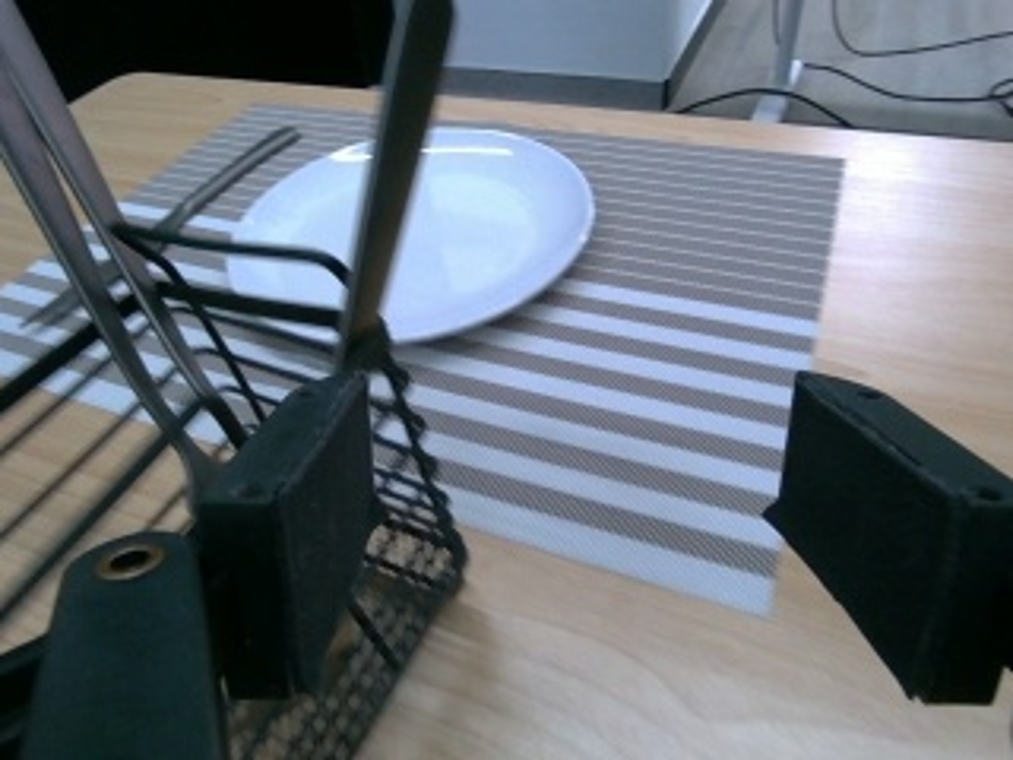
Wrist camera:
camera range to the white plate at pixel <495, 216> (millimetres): 395
